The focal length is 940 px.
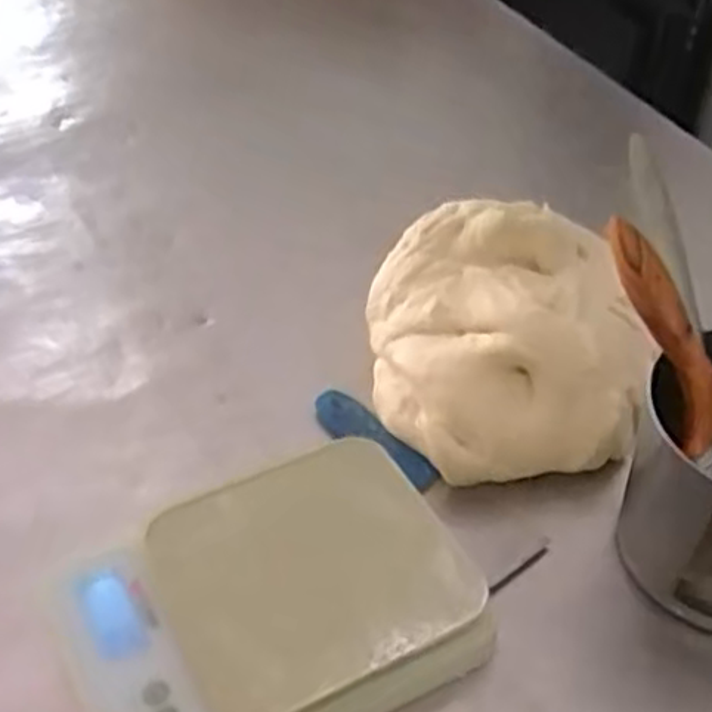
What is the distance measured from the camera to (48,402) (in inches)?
23.98

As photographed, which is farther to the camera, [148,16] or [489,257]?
[148,16]

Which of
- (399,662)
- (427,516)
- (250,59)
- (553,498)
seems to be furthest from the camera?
(250,59)

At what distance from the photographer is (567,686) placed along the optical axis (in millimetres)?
463

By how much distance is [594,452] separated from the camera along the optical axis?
530mm

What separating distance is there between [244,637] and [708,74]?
1.108m

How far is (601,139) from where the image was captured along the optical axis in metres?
0.839

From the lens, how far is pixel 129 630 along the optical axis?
469mm

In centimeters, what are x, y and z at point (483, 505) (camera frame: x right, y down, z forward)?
(7.4, 8.7, 54.4)

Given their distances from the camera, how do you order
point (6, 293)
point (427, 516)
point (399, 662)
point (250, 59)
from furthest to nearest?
1. point (250, 59)
2. point (6, 293)
3. point (427, 516)
4. point (399, 662)

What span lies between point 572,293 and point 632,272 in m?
0.122

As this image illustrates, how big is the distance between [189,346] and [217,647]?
25.1 cm

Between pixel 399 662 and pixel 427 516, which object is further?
pixel 427 516

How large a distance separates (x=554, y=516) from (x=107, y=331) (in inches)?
12.89

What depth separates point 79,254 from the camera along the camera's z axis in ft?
2.378

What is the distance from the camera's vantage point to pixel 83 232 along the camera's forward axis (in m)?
0.743

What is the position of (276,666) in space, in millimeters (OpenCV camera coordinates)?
(-36, 144, 433)

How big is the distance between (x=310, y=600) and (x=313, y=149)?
1.539 ft

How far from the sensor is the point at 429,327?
1.906 feet

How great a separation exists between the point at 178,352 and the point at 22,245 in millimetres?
192

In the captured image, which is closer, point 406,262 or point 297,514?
point 297,514

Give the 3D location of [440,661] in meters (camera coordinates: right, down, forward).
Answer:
(0.040, 0.143, 0.436)

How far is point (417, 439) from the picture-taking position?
0.559 m
